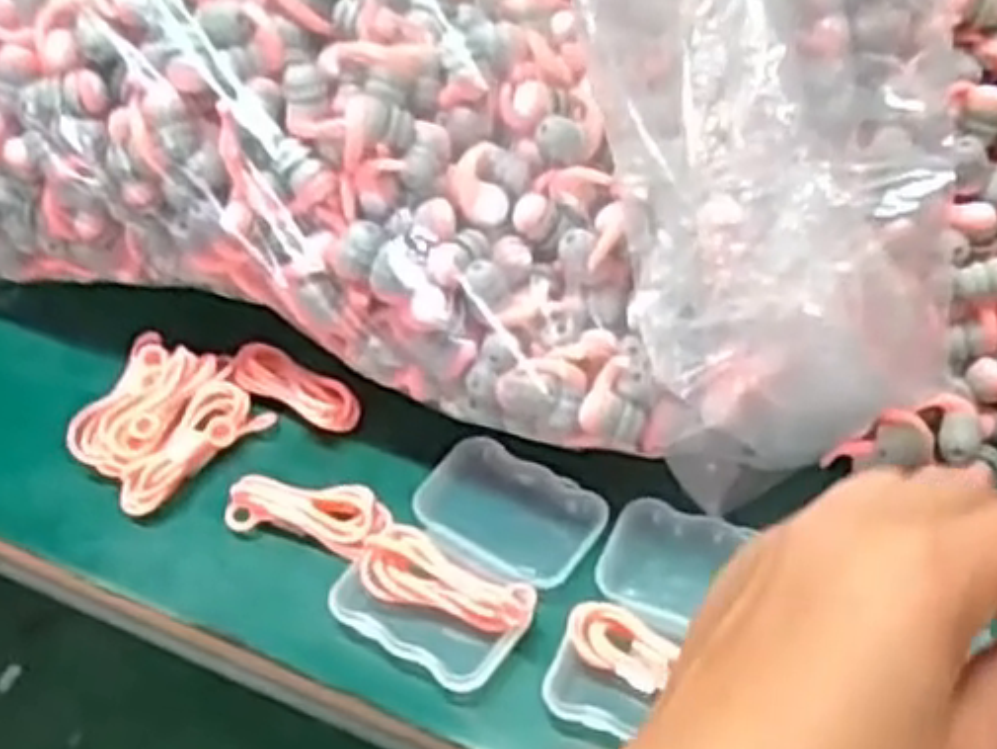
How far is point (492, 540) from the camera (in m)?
0.396
